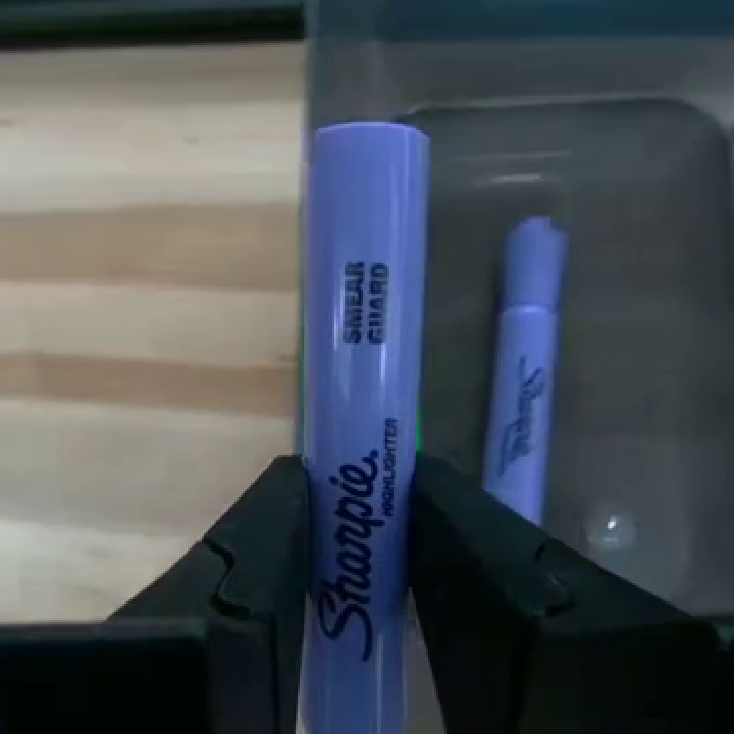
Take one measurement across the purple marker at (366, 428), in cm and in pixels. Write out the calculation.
Actual span ≈ 1.6 cm
Edge pixels: (303, 426), (415, 430)
Span in the image = √((415 − 303)² + (430 − 426)²) = 112 px
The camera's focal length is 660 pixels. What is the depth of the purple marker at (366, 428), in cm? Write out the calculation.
Depth = focal length × actual span ÷ span in the image = 660 × 1.6 ÷ 112 = 9.4 cm
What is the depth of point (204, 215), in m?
0.239
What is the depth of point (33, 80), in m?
0.259
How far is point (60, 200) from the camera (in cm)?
24.9
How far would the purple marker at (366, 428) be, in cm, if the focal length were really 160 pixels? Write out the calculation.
Depth = focal length × actual span ÷ span in the image = 160 × 1.6 ÷ 112 = 2.3 cm
